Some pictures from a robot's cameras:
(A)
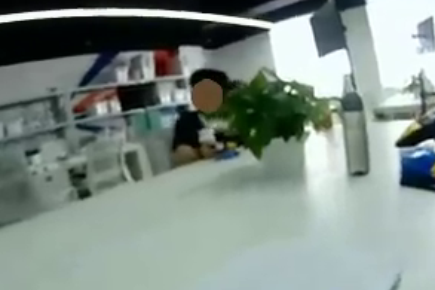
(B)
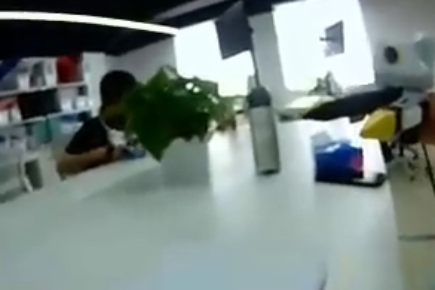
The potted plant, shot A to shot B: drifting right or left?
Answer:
Left.
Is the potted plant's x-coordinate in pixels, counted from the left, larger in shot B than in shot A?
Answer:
No.
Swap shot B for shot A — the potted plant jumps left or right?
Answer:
Right.
